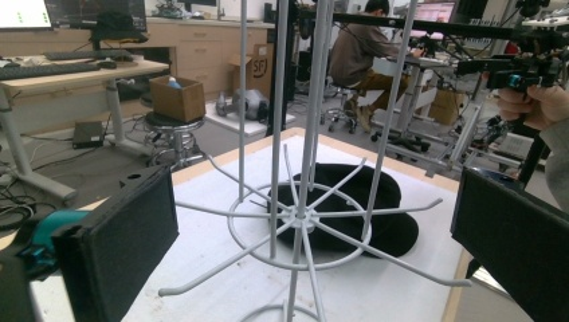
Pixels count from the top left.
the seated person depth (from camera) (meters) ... 2.44
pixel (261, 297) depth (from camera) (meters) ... 0.38
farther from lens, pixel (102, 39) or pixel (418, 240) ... pixel (102, 39)
